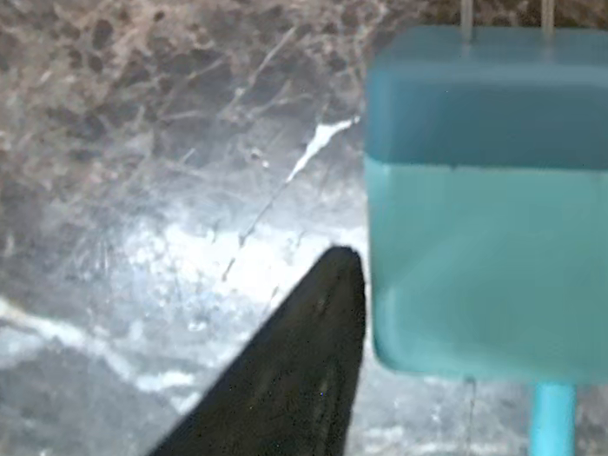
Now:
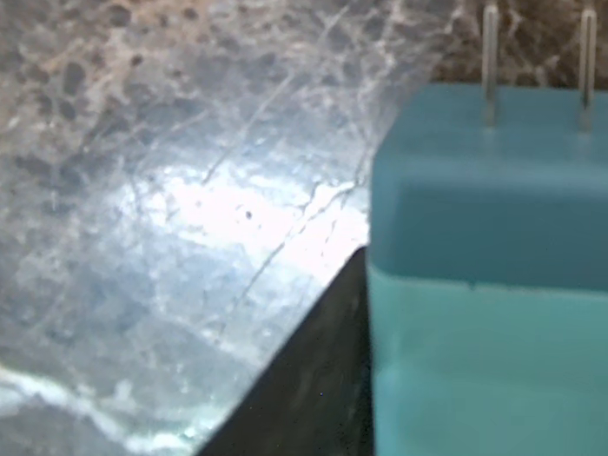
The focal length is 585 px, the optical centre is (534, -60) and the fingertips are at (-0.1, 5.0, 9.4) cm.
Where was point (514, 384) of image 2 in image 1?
[489, 256]
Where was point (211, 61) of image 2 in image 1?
[226, 14]
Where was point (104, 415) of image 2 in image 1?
[118, 356]
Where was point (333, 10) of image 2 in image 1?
out of view
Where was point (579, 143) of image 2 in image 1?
[544, 54]
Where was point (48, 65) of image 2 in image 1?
[79, 22]
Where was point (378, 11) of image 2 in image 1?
out of view
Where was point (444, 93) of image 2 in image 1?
[429, 29]
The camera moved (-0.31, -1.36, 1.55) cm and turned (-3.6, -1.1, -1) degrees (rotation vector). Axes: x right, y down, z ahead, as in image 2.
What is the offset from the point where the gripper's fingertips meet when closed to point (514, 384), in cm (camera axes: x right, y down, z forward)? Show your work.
Match in image 1: (489, 256)
Lens distortion: small
Without the rotation = (489, 256) rotated by (3.6, 1.1, 1) degrees = (496, 209)
Disparity in y = 209 - 384 = -175 px
Pixels from centre = 209 - (-60) = 269 px
Depth = (focal length * move down - pixels from centre * move ahead) / disparity = (585 * (-1.36) - 269 * 1.55) / (-175) = (-795.6 - 416.95) / (-175) = -1212.55 / (-175) = 6.9 cm
Right of the camera ~ -0.2 cm
Down from the camera ~ 4.9 cm
Offset = (right, down, depth) - fingertips = (-0.2, 4.9, 6.9) - (-0.1, 5.0, 9.4) = (-0.1, -0.1, -2.5) cm
Between the fingers? maybe
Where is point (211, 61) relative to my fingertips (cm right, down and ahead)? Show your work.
Match in image 1: (226, 14)
Lens distortion: small
Without the rotation = (226, 14) rotated by (3.6, 1.1, 1) degrees = (241, -29)
Disparity in y = -29 - 61 = -90 px
Pixels from centre = -29 - (-60) = 31 px
Depth = (focal length * move down - pixels from centre * move ahead) / disparity = (585 * (-1.36) - 31 * 1.55) / (-90) = (-795.6 - 48.05) / (-90) = -843.65 / (-90) = 9.4 cm
Right of the camera = (x - centre x) * depth / focal length = (211 - 534) * 9.4 / 585 = -5.2 cm
Down from the camera = (y - centre y) * depth / focal length = (61 - (-60)) * 9.4 / 585 = 1.9 cm
Offset = (right, down, depth) - fingertips = (-5.2, 1.9, 9.4) - (-0.1, 5.0, 9.4) = (-5.1, -3.1, 0.0) cm
Between the fingers? no
